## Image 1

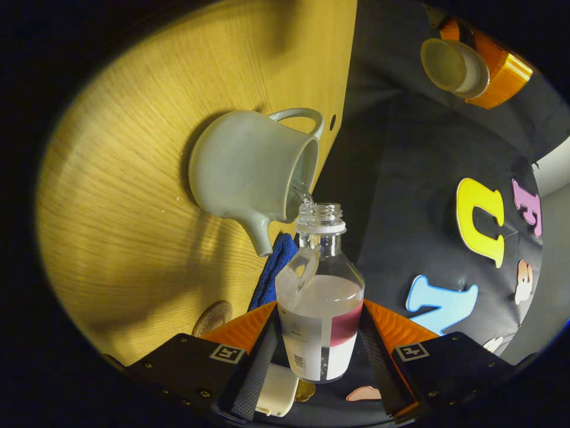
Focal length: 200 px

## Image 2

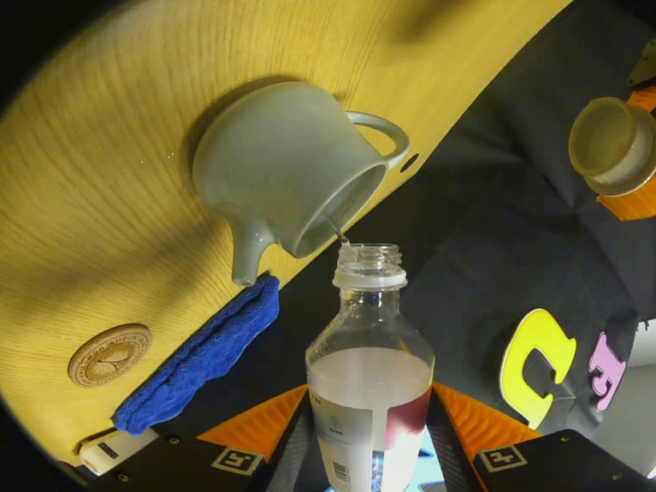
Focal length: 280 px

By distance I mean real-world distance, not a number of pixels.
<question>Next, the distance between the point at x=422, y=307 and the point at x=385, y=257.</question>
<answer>Roughly 41.1 centimeters.</answer>
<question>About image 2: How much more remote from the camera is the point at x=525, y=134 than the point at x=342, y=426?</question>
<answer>Roughly 39.7 centimeters.</answer>
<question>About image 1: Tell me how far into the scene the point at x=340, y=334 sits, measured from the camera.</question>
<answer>Roughly 9.2 centimeters.</answer>
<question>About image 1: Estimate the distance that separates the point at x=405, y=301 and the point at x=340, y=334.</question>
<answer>Roughly 39.6 centimeters.</answer>
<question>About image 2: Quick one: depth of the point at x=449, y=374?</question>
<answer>Roughly 41.9 centimeters.</answer>
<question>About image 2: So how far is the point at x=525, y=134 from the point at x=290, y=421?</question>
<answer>Roughly 74.6 centimeters.</answer>
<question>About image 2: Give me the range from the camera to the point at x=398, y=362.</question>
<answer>Roughly 9.6 centimeters.</answer>
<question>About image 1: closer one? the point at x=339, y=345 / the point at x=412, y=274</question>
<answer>The point at x=339, y=345.</answer>
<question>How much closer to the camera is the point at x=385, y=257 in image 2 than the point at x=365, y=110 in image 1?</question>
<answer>45.2 centimeters.</answer>
